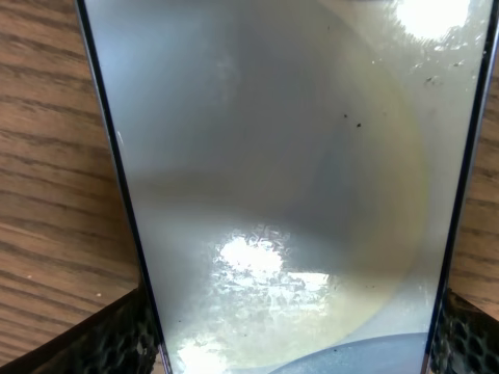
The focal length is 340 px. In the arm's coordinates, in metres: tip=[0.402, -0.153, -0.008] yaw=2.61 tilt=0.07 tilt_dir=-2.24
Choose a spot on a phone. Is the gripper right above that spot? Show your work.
Phone: pixel (293, 107)
Where the gripper would land: (296, 307)
Error right in the picture ≈ -0.001 m
Error up in the picture ≈ 0.056 m
Picture right, in the arm's axes = (cos(yaw), sin(yaw)) = (cos(2.61), sin(2.61)) = (-0.862, 0.507)
Picture up, in the arm's axes = (-sin(yaw), cos(yaw)) = (-0.507, -0.862)
Move = error right · picture right + error up · picture up = -0.001 · (-0.862, 0.507) + 0.056 · (-0.507, -0.862) = (-0.028, -0.049) m
Target = tip + move = (0.402, -0.153) + (-0.028, -0.049) = (0.374, -0.202) m
Distance to move = √((-0.028)² + (-0.049)²) = 0.056 m
Lined up (within 0.02 m)? 0.056 ≥ 0.02, so no
